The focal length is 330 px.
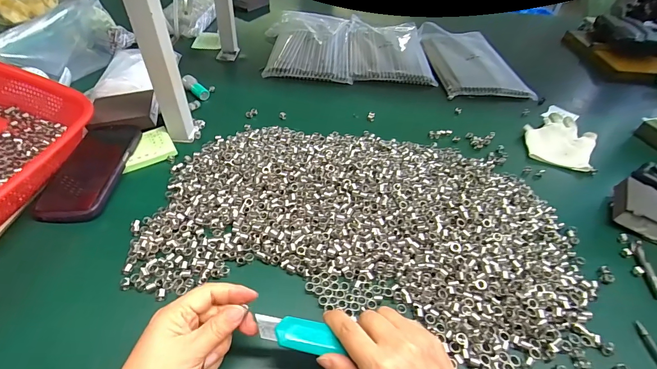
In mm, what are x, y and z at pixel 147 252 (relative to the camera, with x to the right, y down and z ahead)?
(-201, 75, 372)

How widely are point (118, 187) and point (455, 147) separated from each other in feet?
1.684

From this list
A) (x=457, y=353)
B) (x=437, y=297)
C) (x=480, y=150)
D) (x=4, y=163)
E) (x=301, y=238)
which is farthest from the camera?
(x=480, y=150)

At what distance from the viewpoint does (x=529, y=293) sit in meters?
0.352

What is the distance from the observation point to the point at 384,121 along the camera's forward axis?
0.607 metres

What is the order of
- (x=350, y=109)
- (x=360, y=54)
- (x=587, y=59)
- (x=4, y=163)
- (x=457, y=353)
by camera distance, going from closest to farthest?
(x=457, y=353)
(x=4, y=163)
(x=350, y=109)
(x=360, y=54)
(x=587, y=59)

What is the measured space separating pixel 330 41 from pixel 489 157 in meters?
0.473

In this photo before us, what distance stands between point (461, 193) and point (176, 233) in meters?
0.369

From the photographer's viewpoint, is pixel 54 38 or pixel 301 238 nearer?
pixel 301 238

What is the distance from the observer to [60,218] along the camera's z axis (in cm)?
39.9

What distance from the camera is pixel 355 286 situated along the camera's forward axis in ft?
1.173

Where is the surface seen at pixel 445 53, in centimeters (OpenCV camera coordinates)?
(28.3, -31.9, 81.3)

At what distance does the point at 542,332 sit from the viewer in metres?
0.328

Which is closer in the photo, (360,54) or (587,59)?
(360,54)

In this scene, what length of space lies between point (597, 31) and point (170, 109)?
1.187 metres

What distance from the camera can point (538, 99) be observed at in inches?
27.38

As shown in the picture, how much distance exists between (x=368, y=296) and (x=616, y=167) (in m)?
0.674

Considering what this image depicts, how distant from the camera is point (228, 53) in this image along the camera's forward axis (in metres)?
0.752

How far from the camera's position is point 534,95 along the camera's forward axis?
2.306 feet

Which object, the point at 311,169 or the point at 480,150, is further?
the point at 480,150

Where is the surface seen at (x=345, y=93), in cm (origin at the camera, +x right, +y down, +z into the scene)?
(3.4, -18.3, 67.1)

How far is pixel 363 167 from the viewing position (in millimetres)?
454

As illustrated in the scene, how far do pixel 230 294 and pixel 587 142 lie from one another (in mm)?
634
